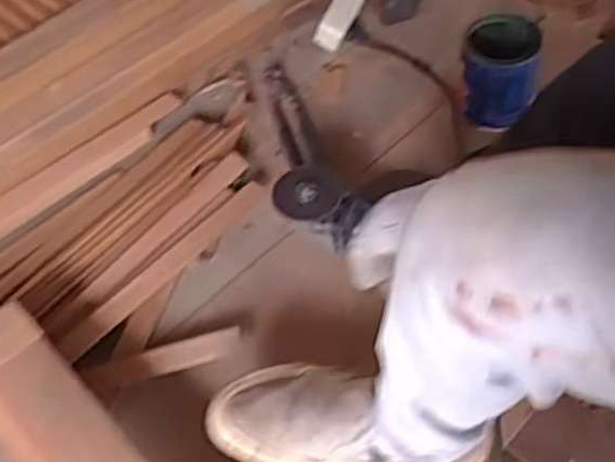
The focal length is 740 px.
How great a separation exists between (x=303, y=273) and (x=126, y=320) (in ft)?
0.715

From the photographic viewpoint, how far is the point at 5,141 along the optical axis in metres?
0.981

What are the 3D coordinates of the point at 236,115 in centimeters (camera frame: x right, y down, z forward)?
(-10.1, -16.7, 109.6)

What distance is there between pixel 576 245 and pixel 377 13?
0.904 metres

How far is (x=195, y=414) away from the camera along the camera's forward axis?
86.7cm

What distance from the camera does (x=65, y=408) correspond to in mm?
792

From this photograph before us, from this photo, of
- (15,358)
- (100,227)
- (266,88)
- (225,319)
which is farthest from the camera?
(266,88)

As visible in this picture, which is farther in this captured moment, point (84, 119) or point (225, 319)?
point (84, 119)

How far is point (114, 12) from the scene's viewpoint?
1.033 metres

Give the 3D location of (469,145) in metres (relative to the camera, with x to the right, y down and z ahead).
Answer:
(0.238, -0.125, 1.069)

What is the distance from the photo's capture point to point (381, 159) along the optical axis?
3.547 feet

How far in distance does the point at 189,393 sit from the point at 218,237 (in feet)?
0.682

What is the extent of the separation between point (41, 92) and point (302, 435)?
22.10 inches

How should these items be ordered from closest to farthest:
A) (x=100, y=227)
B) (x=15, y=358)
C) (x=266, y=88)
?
(x=15, y=358), (x=100, y=227), (x=266, y=88)

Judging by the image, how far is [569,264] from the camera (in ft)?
1.165

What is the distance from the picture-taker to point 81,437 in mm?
763

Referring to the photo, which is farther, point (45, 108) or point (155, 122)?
point (155, 122)

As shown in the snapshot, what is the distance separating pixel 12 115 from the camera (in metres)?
0.971

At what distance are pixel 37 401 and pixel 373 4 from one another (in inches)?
30.06

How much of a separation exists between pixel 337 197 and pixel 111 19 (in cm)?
40.9

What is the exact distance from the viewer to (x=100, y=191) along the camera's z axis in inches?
41.92

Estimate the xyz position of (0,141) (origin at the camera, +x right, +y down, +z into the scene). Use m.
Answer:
(-0.380, -0.111, 0.978)

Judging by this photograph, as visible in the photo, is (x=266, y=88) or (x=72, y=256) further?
(x=266, y=88)
